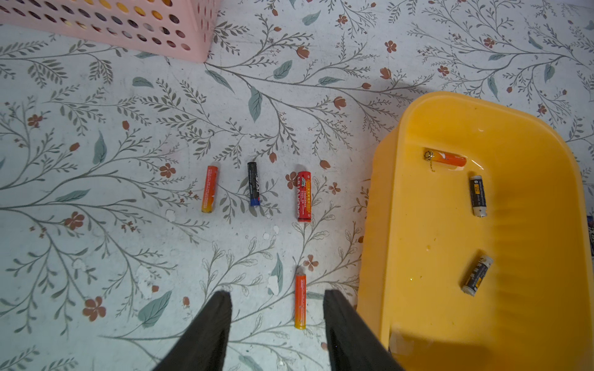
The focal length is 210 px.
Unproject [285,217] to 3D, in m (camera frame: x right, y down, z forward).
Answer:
(0.002, 0.032, 0.211)

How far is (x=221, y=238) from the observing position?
7.91 inches

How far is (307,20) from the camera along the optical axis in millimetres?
260

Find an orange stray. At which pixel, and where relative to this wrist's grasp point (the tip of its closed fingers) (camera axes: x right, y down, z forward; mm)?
[300, 301], offset (16, 50, 93)

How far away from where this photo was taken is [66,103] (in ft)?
0.70

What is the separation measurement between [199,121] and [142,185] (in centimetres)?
8.2

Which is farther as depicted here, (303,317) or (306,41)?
(306,41)

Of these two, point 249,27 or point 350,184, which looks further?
point 249,27

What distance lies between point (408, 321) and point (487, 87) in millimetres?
281

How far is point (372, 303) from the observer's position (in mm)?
153

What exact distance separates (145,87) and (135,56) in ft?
0.13

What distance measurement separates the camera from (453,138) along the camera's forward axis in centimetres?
22.1

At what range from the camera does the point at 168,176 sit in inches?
8.20

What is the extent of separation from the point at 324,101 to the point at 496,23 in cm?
27.5

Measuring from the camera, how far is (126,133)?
0.21 metres

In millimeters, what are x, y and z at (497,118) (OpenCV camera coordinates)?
(193, -55, 187)

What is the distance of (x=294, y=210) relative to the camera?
0.701ft
